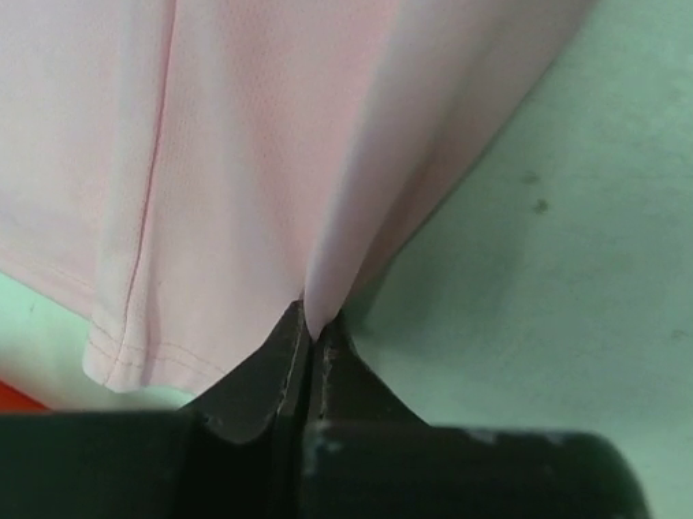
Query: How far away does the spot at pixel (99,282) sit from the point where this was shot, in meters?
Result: Estimated at 0.179 meters.
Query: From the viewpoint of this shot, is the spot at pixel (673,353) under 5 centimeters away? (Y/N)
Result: N
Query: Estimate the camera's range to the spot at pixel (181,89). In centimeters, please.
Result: I'd estimate 13.1 centimeters.
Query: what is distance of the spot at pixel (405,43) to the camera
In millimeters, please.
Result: Approximately 103 millimeters.
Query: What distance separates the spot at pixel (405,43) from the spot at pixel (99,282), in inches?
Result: 5.2 inches
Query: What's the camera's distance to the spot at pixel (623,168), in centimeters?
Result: I'd estimate 10.2 centimeters.
